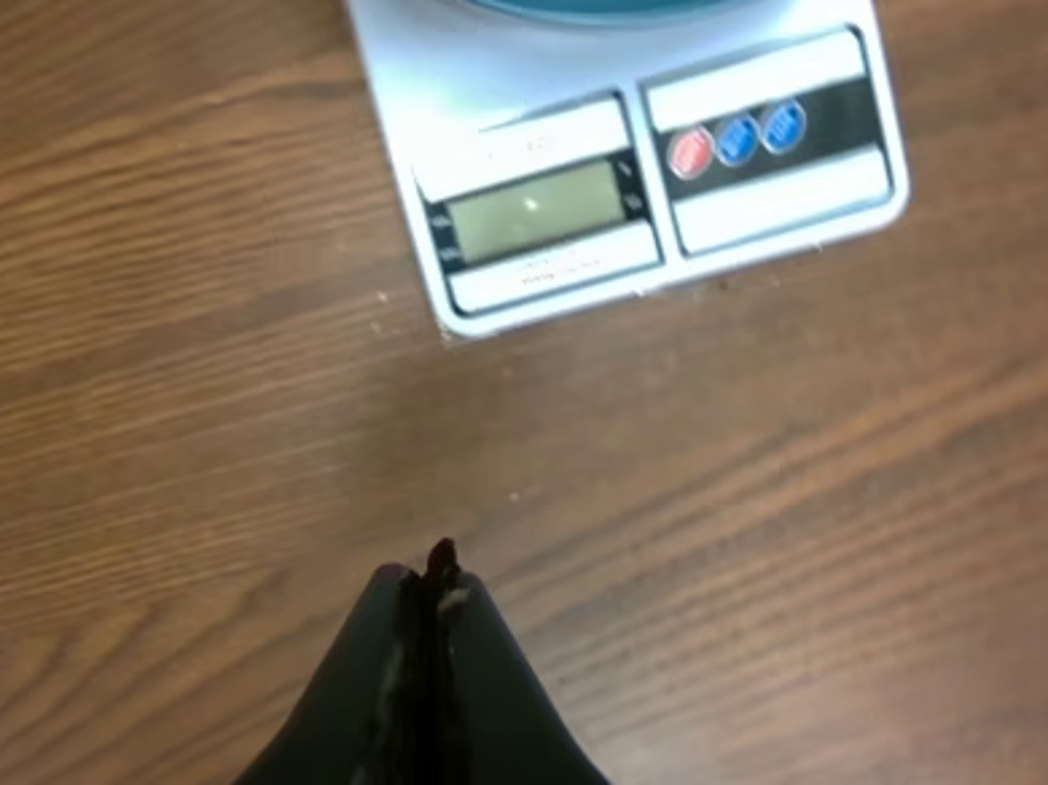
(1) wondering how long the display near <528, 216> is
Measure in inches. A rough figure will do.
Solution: 2 inches.
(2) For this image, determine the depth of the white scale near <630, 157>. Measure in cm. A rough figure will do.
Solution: 27 centimetres.
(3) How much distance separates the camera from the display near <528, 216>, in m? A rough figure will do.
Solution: 0.27 metres.
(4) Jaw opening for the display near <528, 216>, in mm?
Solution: 20 millimetres.
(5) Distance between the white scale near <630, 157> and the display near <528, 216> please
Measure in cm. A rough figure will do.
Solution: 4 centimetres.
